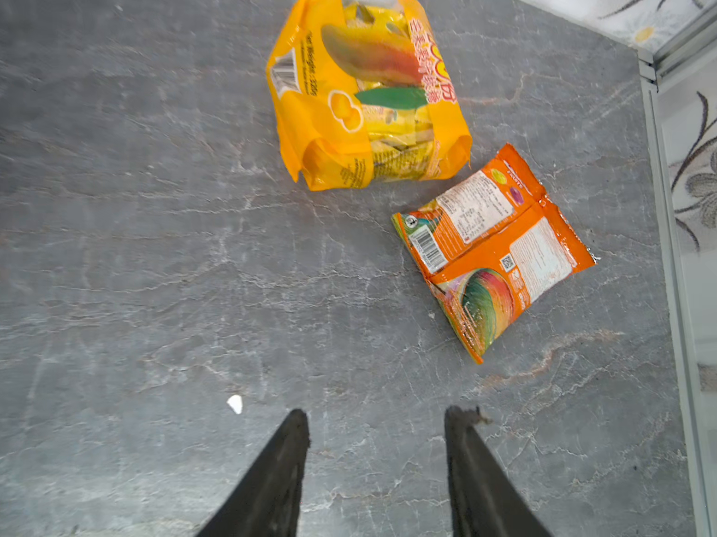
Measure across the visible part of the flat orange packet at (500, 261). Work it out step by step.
Actual size ≈ 11.7 cm
Edges: (447, 190), (531, 303)
Size in the image = √((531 − 447)² + (303 − 190)²) = 141 px
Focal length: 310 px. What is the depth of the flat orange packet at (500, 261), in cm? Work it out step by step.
Distance from the camera = focal length × actual size / size in the image = 310 × 11.7 / 141 = 25.7 cm
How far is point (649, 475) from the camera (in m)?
0.286
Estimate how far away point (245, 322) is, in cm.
23.3
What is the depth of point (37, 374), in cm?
19.7
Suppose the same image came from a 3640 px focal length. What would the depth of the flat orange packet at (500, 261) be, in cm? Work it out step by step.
Distance from the camera = focal length × actual size / size in the image = 3640 × 11.7 / 141 = 302.0 cm
